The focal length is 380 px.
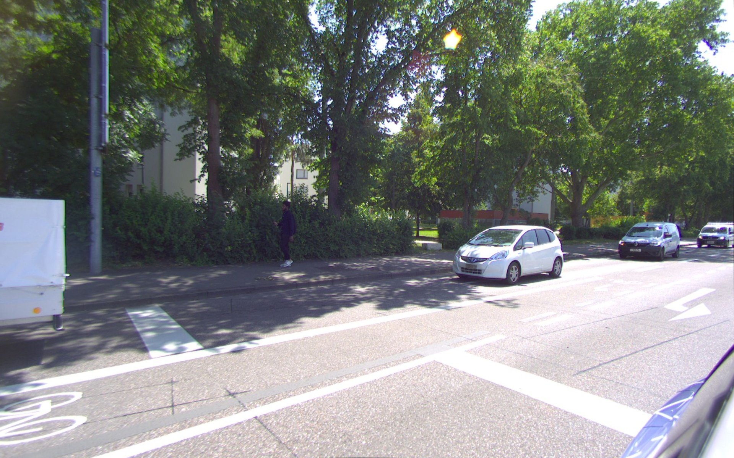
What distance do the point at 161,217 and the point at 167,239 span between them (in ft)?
1.87

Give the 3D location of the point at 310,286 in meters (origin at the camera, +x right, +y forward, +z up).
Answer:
(-1.22, 8.95, -1.39)

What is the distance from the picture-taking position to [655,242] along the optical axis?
17506mm

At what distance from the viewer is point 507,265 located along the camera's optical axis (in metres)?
9.63

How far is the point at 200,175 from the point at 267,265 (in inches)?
158

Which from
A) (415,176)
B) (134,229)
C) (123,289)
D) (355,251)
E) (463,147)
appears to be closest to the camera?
(123,289)

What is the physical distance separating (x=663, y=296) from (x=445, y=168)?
1425cm

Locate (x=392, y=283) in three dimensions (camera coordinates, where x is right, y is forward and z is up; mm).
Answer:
(753, 9407, -1411)

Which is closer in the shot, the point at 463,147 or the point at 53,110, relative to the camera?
the point at 53,110

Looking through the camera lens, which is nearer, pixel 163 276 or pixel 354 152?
pixel 163 276

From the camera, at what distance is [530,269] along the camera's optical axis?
10261 mm

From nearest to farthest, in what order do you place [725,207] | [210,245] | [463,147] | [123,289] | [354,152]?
1. [123,289]
2. [210,245]
3. [354,152]
4. [463,147]
5. [725,207]

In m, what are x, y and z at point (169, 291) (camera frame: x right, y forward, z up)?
(-3.73, 7.34, -1.25)

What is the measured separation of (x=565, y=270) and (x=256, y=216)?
1033 centimetres

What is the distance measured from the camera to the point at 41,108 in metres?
9.00

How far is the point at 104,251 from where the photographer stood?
9.39 meters

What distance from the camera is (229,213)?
13888 mm

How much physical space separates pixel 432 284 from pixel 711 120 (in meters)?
29.2

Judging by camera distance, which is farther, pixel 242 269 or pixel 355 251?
pixel 355 251

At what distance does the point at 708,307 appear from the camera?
7.08 m

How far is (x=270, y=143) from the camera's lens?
2857cm

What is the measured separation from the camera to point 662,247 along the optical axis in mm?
17324

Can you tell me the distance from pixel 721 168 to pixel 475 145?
39195 millimetres
